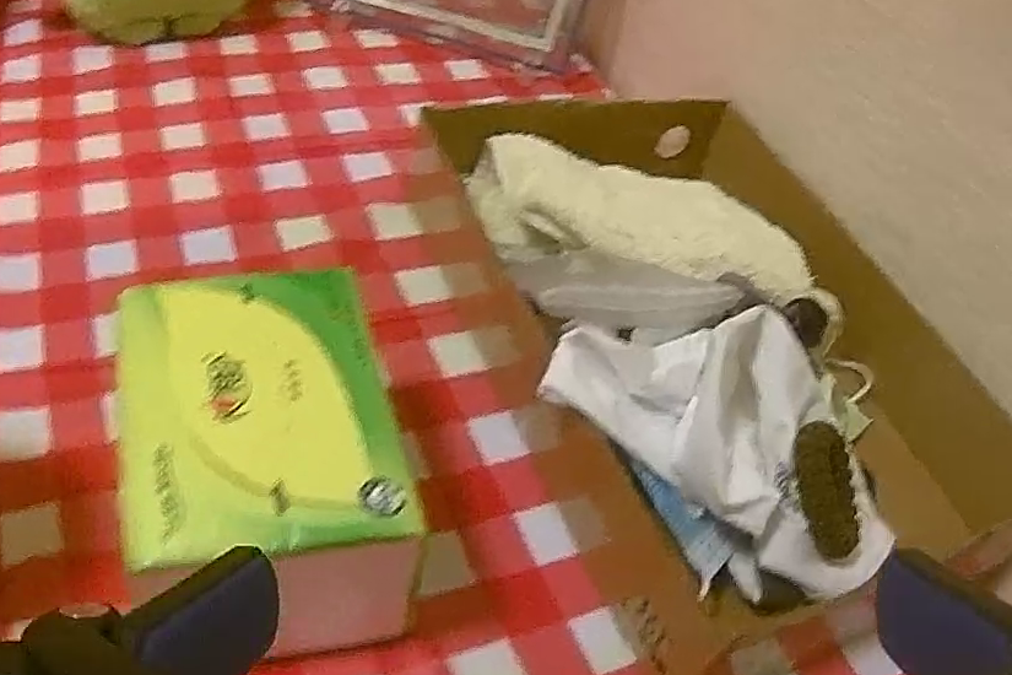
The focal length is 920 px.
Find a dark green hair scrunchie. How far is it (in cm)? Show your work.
Position in the image: (827, 489)
Opposite edges: (813, 423), (839, 560)
Apparent size = √((839 - 813)² + (560 - 423)²) = 139 px
Real size ≈ 5.8 cm
Distance = focal length · real size / apparent size = 920 · 5.8 / 139 = 38.4 cm
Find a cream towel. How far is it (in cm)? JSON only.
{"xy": [650, 214], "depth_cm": 46.0}
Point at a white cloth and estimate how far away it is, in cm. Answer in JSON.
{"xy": [726, 404], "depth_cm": 36.1}
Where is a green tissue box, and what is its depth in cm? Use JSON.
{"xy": [264, 427], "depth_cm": 28.9}
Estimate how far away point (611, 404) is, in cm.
35.9
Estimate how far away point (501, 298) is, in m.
0.413
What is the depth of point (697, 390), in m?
0.368
